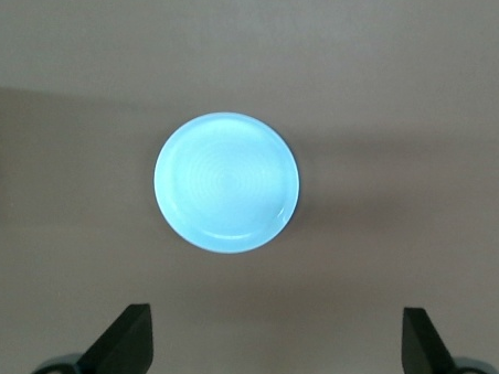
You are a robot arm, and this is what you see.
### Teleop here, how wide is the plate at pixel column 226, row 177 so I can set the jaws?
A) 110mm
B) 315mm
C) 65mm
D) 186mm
D) 186mm

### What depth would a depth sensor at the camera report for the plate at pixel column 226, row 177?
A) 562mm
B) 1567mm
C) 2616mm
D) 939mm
A) 562mm

